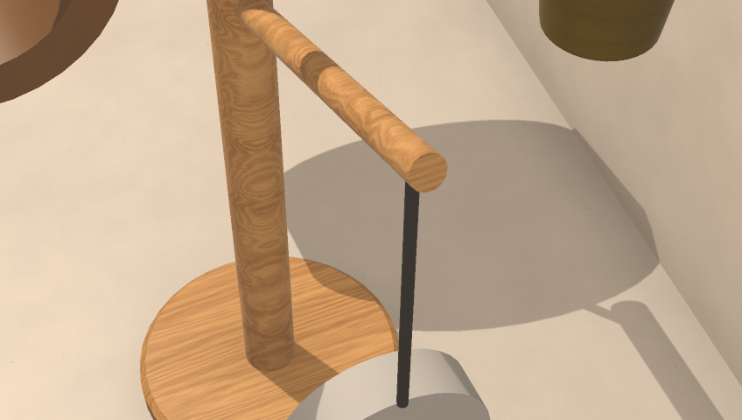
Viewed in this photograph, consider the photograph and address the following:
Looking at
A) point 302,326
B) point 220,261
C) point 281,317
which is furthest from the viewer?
point 220,261

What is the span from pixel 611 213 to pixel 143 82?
10.96 inches

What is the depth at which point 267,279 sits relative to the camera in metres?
0.530

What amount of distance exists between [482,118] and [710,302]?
178mm

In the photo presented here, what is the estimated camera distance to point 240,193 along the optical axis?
1.614ft

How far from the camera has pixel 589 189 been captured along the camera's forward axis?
2.221 feet

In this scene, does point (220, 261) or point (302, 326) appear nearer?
point (302, 326)

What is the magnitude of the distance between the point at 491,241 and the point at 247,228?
18.4cm

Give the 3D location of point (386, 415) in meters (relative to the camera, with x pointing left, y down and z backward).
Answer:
(-0.005, 0.065, -0.397)

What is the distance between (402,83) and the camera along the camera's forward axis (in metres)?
0.733

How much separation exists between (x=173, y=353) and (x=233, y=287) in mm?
47

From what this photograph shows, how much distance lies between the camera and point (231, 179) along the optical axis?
0.490 metres

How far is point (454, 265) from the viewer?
0.640 m

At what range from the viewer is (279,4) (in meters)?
0.782

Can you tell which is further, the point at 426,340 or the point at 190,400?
the point at 426,340

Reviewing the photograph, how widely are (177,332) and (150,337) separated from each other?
0.041 feet

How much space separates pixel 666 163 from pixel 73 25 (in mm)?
312

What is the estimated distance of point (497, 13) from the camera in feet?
2.538

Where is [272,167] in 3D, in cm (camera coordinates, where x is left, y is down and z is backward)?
(3.8, -1.6, -48.4)

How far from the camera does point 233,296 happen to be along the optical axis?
0.608m

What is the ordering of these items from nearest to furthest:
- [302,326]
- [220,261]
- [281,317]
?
[281,317], [302,326], [220,261]

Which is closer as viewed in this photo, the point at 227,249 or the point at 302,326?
the point at 302,326

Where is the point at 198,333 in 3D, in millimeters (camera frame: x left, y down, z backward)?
(81, 58, -592)
